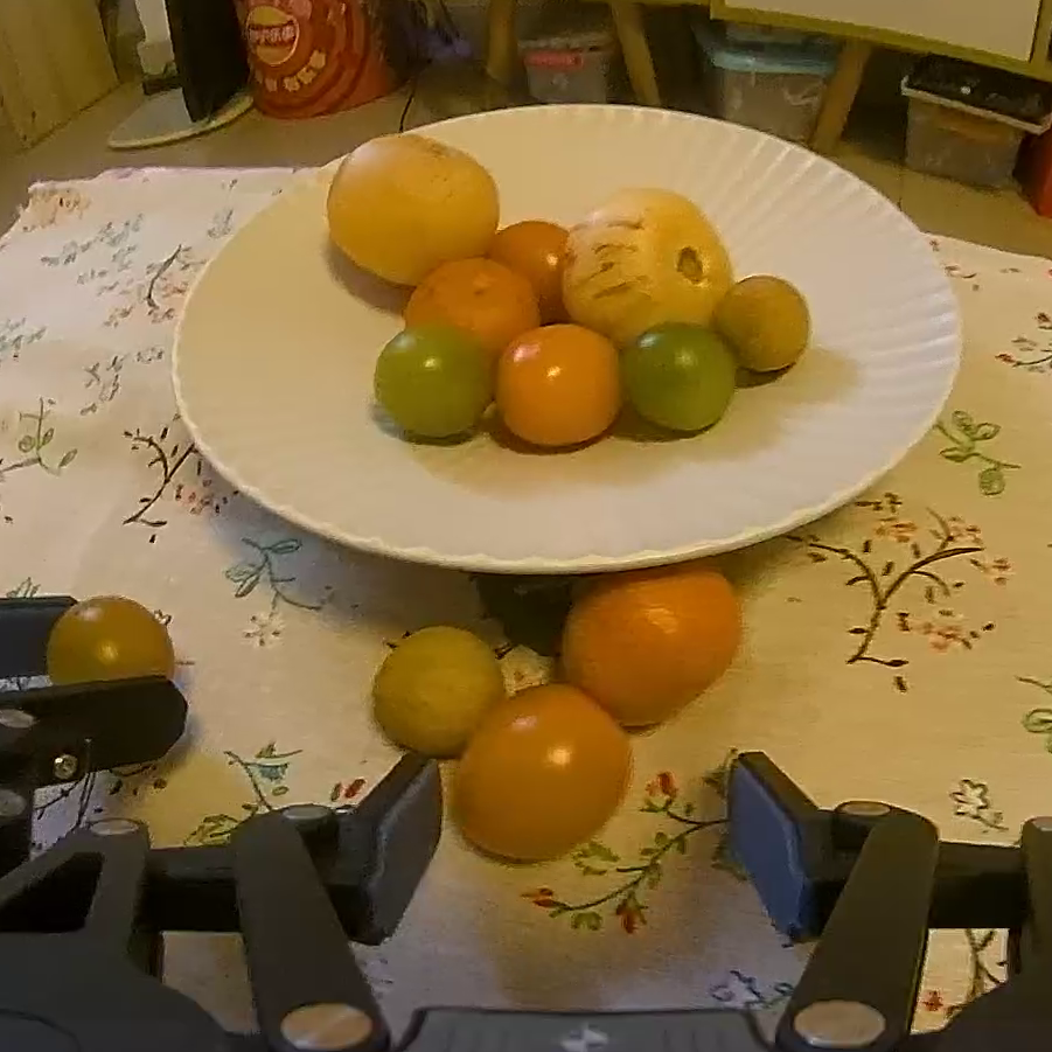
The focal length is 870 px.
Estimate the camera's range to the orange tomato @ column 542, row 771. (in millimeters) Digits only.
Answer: 152
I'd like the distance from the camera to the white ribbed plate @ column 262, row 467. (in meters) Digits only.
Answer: 0.181
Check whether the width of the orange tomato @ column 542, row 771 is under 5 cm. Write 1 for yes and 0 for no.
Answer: 1
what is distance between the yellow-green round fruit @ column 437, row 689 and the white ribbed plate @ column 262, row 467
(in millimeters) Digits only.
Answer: 63
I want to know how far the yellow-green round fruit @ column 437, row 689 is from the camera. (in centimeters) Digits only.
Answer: 17.1
